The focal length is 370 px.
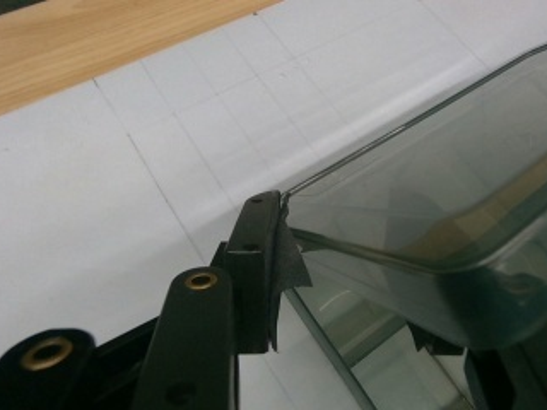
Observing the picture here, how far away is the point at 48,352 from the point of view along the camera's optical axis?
0.060 m

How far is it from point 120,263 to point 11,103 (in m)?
0.148

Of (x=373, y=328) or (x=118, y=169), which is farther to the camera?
(x=118, y=169)

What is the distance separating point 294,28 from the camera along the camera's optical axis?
26.6 cm

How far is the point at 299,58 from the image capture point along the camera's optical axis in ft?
0.838

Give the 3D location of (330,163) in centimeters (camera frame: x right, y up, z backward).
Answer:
(3.5, 2.6, -22.6)

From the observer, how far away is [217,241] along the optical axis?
0.673 ft

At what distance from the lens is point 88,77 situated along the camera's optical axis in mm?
266

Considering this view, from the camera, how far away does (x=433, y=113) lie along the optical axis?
243 mm

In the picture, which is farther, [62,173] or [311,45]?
[311,45]

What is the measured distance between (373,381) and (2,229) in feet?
0.683

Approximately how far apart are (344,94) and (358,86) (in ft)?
0.041

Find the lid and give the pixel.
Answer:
[465, 180]

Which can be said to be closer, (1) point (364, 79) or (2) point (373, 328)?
(2) point (373, 328)

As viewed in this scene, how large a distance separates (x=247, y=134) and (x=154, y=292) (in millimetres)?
106

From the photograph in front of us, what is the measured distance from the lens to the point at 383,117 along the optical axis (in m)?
0.241

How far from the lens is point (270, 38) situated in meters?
0.261

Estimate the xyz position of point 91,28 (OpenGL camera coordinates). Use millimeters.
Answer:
(-135, 132, -282)
